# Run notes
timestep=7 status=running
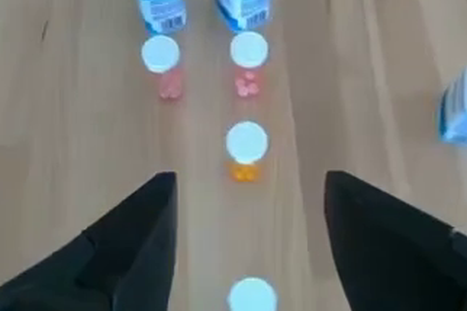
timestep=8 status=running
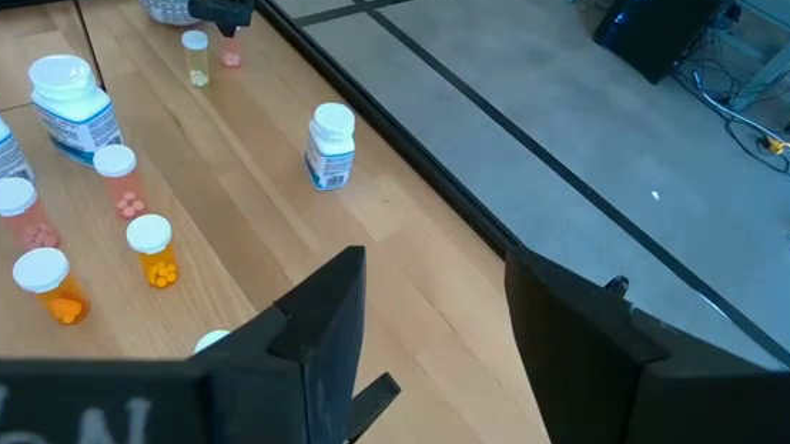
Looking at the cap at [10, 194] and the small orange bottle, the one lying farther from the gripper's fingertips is the cap.
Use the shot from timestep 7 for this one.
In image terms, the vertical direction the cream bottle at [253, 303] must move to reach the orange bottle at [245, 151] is up.
